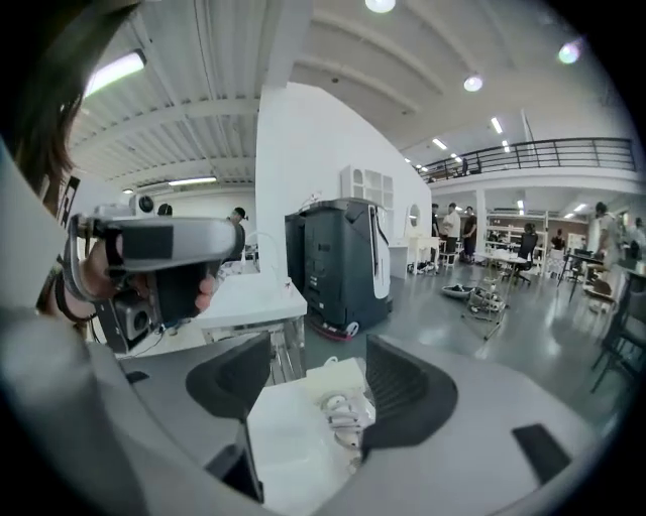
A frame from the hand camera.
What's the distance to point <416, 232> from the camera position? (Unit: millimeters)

3057

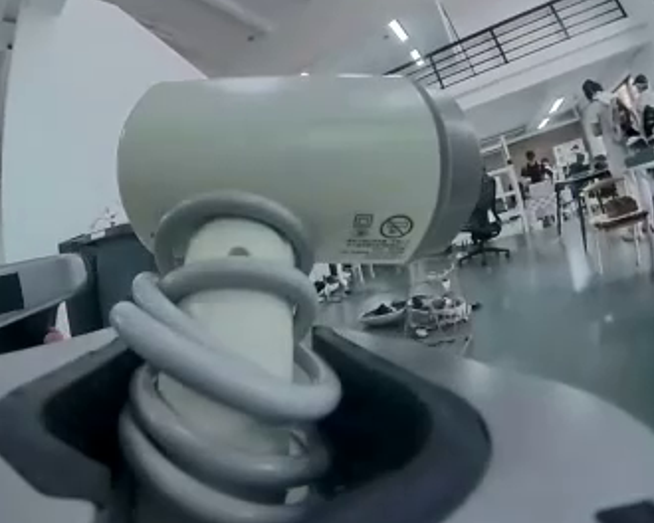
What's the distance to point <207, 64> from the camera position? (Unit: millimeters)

5392

